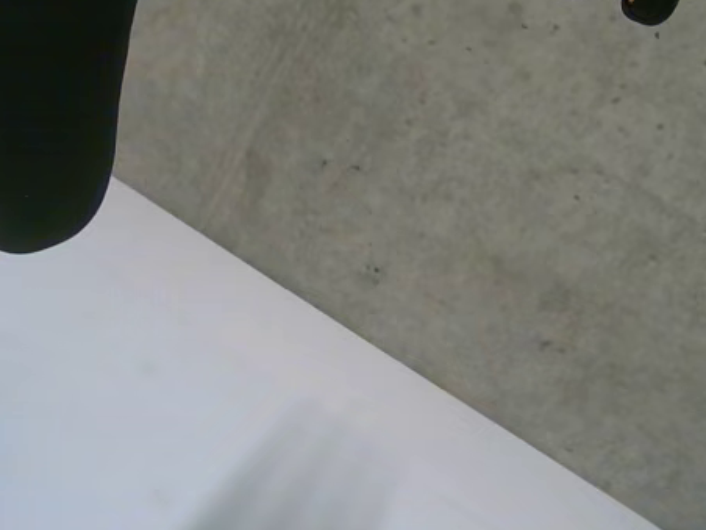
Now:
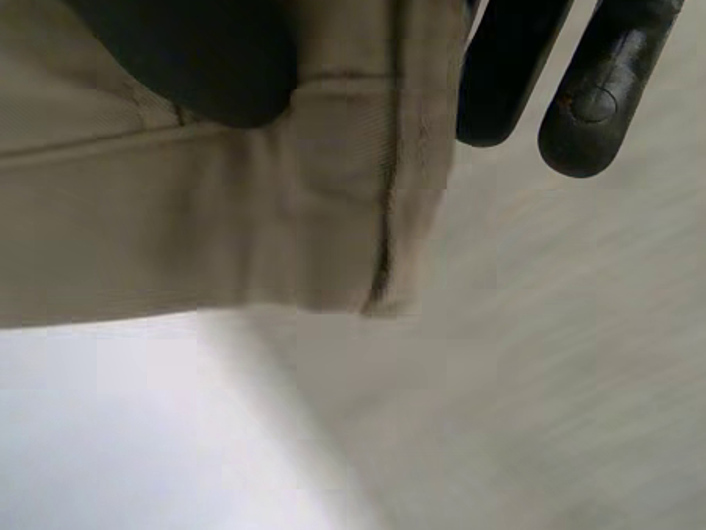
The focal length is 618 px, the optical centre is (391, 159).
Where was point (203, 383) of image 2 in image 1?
[254, 298]
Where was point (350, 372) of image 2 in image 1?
[363, 249]
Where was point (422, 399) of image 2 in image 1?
[424, 247]
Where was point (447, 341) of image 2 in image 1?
[426, 197]
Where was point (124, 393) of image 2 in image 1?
[197, 322]
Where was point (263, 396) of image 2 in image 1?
[304, 292]
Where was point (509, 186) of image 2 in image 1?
[431, 59]
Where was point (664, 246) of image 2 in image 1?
[565, 60]
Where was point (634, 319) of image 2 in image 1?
[561, 125]
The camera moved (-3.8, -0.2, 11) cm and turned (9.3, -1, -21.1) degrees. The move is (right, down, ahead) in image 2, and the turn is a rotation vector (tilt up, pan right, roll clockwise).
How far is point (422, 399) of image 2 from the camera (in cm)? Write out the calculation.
Same point in image 1: (424, 247)
Lens distortion: small
Corrected for the turn = (424, 247) rotated by (-9.3, 1, 21.1) degrees = (382, 359)
Shift in x = 382 - 422 = -40 px
Pixels from centre = 382 - 391 = -9 px
Depth = (focal length × move right - pixels from centre × move ahead) / shift = (618 × (-3.8) - (-9) × 11) / (-40) = (-2348.4 - (-99)) / (-40) = -2249.4 / (-40) = 56.2 cm
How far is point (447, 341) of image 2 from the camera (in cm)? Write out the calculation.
Same point in image 1: (426, 197)
Lens distortion: small
Corrected for the turn = (426, 197) rotated by (-9.3, 1, 21.1) degrees = (403, 310)
Shift in x = 403 - 447 = -44 px
Pixels from centre = 403 - 391 = 12 px
Depth = (focal length × move right - pixels from centre × move ahead) / shift = (618 × (-3.8) - 12 × 11) / (-44) = (-2348.4 - 132) / (-44) = -2480.4 / (-44) = 56.4 cm
